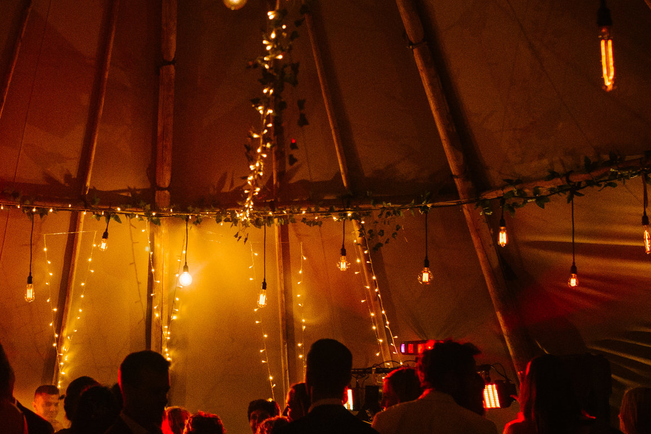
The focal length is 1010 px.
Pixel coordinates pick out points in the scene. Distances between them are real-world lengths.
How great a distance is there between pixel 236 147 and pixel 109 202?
1.13m

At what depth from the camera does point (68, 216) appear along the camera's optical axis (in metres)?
8.04

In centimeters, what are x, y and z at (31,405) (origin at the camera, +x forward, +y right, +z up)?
(804, -242, -156)

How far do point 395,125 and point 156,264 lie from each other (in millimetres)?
2279

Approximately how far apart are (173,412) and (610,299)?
13.8 feet

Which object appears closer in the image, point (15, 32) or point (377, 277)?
point (15, 32)

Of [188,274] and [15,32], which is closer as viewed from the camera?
[15,32]

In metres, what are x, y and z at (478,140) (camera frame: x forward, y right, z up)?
(7.43, 1.06, 0.54)

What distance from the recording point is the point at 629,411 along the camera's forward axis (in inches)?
158

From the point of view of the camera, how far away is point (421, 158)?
782 cm

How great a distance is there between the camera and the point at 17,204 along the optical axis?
24.9 ft

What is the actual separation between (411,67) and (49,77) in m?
2.58

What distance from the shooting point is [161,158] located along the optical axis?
7.56m

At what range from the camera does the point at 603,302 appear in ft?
26.4

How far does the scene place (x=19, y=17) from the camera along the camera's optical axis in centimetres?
682

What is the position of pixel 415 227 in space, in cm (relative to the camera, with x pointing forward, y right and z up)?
(820, 70, -9)

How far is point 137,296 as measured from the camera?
8.30m

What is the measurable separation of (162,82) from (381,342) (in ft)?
9.57

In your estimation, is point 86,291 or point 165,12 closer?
point 165,12

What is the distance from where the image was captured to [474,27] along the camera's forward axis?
22.2 ft

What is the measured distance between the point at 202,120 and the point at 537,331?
10.1 ft
